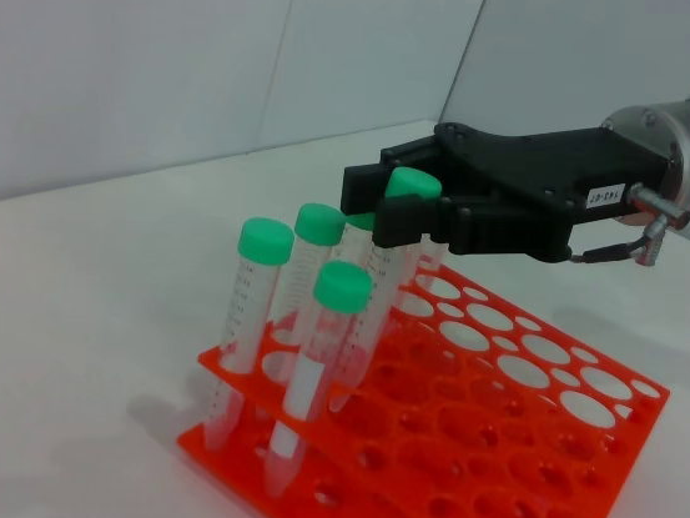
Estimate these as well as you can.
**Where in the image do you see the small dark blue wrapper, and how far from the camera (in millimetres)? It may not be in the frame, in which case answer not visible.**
not visible

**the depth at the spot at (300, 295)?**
339 millimetres or so.

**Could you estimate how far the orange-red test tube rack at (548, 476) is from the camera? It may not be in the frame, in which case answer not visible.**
It's about 351 millimetres away.

